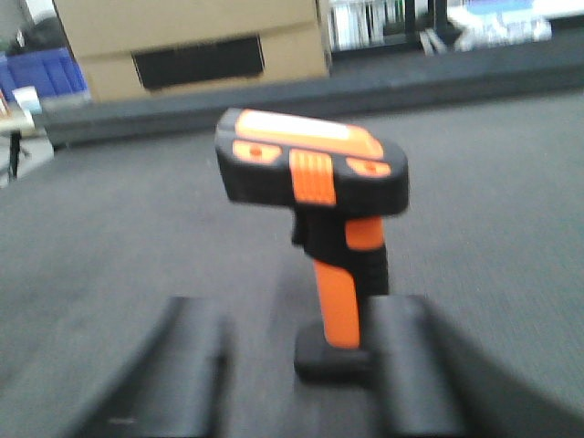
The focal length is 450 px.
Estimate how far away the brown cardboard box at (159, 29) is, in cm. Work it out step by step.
Real span ~ 39.5 cm
Opposite edges: (65, 29), (274, 29)
Span in pixels = 274 - 65 = 209 px
Depth = focal length * real span / span in pixels = 450 * 39.5 / 209 = 85.0 cm
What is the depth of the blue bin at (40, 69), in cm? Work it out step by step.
Real span ~ 15.3 cm
Opposite edges: (38, 52), (45, 96)
Span in pixels = sqrt((45 - 38)**2 + (96 - 52)**2) = 45 px
Depth = focal length * real span / span in pixels = 450 * 15.3 / 45 = 153.0 cm
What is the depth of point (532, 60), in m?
0.727
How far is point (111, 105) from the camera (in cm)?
90.0
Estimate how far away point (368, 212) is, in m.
0.236
